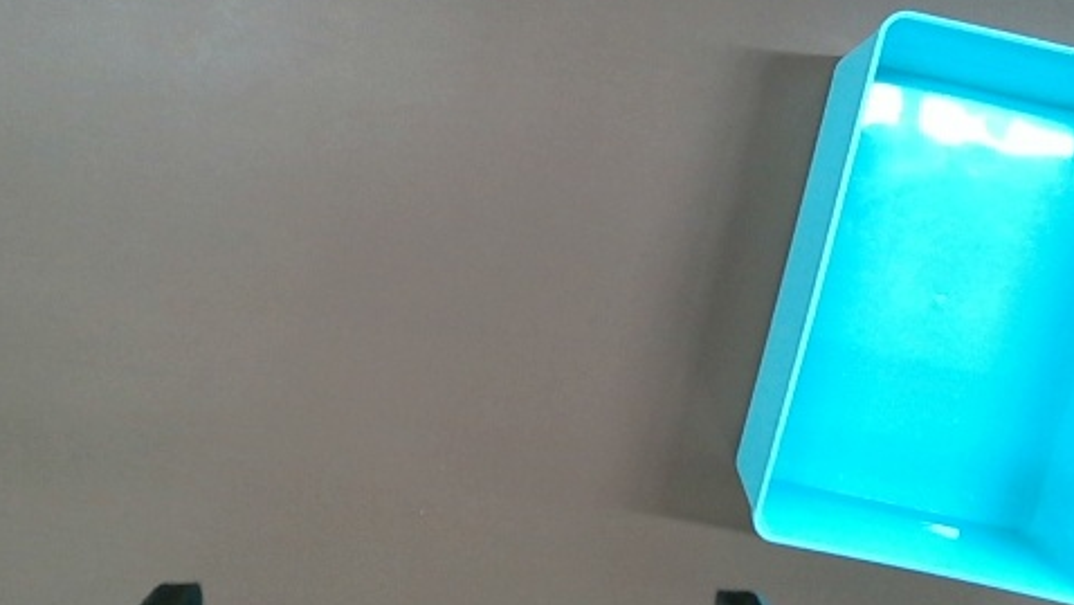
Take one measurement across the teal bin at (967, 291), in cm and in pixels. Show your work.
Real span: about 31.9 cm
Opposite edges: (934, 574), (1069, 49)
Apparent span = sqrt((1069 - 934)^2 + (574 - 49)^2) = 542 px
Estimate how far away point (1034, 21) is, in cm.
58.6
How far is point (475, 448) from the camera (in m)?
0.632
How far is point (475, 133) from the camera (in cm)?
60.5
